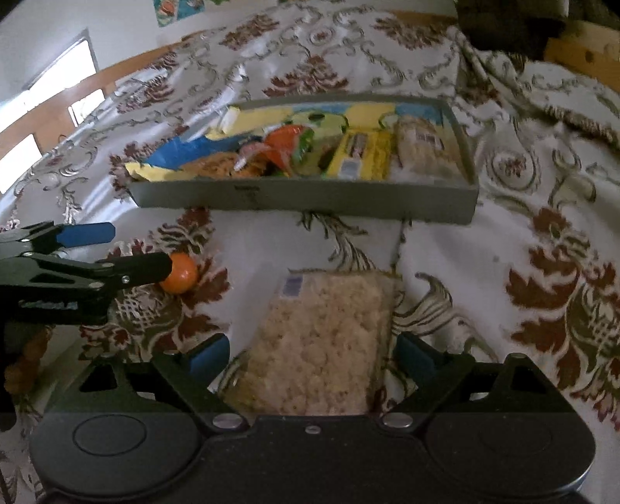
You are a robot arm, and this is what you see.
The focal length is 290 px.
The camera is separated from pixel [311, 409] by 13 cm.
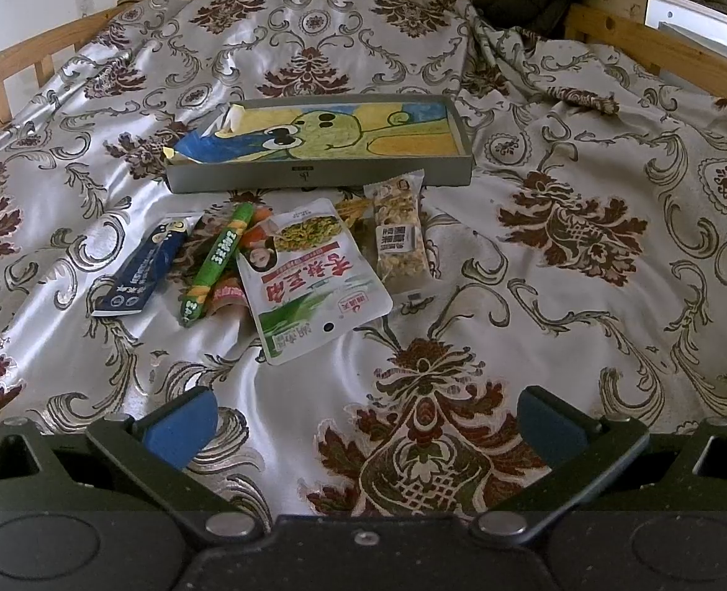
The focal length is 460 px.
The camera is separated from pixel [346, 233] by 39 cm.
